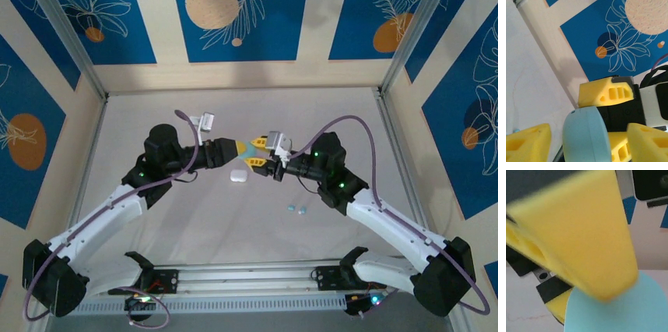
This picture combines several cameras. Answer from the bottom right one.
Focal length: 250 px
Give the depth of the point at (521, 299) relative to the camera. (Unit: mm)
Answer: around 587 mm
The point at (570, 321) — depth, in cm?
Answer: around 8.8 cm
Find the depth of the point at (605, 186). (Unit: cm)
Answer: around 7.6 cm
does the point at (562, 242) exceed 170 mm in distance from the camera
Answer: no
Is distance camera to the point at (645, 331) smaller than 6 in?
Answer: yes
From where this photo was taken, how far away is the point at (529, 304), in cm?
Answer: around 57.8 cm
